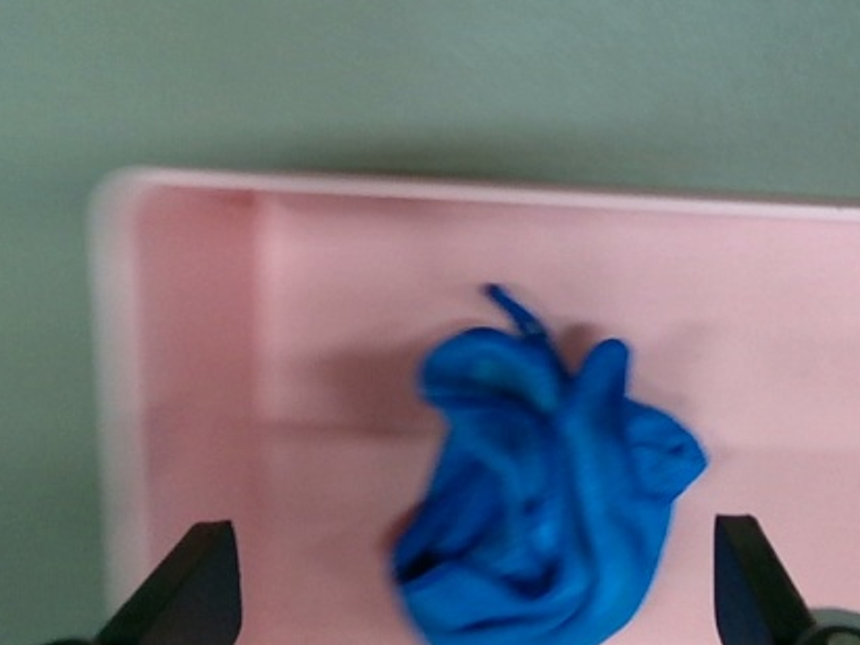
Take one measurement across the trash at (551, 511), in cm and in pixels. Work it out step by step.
True size ≈ 9.6 cm
Endpoints: (437, 459), (658, 561)
Size in the image = √((658 - 437)² + (561 - 459)²) = 243 px
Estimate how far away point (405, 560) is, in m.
0.32
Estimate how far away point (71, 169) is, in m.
0.31
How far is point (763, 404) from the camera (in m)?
0.33
